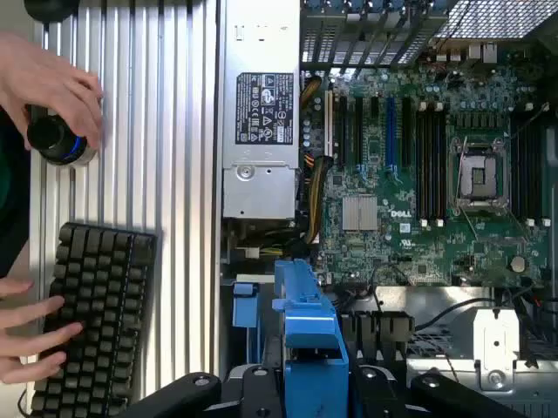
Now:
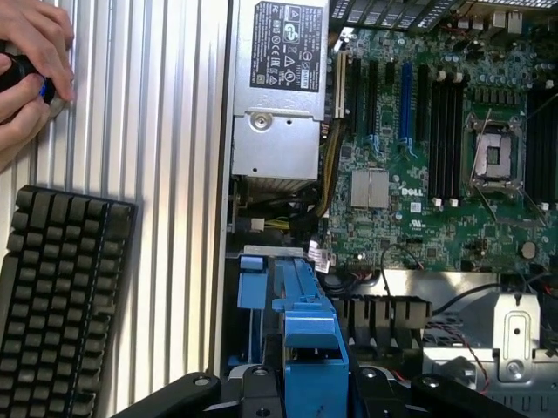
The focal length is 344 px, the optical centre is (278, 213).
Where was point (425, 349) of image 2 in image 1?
[409, 360]
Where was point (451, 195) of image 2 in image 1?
[438, 215]
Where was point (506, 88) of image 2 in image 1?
[488, 112]
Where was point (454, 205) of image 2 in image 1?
[440, 225]
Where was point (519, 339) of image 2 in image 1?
[499, 350]
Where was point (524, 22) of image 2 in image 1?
[500, 51]
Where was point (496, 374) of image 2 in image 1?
[478, 383]
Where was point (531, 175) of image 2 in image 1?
[517, 192]
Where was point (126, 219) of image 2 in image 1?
[148, 248]
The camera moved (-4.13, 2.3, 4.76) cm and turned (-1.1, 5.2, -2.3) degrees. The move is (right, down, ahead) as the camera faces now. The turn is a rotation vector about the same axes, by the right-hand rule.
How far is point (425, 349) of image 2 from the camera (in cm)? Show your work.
Same point in image 1: (409, 360)
Lens distortion: small
Without the rotation = (409, 360) rotated by (1.1, -5.2, 2.3) degrees = (368, 353)
Disparity in x = 368 - 425 = -57 px
Pixels from centre = 368 - 278 = 90 px
Depth = (focal length × move right - pixels from centre × move ahead) / disparity = (344 × (-4.13) - 90 × 4.76) / (-57) = (-1420.72 - 428.4) / (-57) = -1849.12 / (-57) = 32.4 cm
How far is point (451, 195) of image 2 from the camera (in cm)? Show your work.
Same point in image 1: (438, 215)
Lens distortion: small
Without the rotation = (438, 215) rotated by (1.1, -5.2, 2.3) degrees = (401, 214)
Disparity in x = 401 - 451 = -50 px
Pixels from centre = 401 - 278 = 123 px
Depth = (focal length × move right - pixels from centre × move ahead) / disparity = (344 × (-4.13) - 123 × 4.76) / (-50) = (-1420.72 - 585.48) / (-50) = -2006.2 / (-50) = 40.1 cm
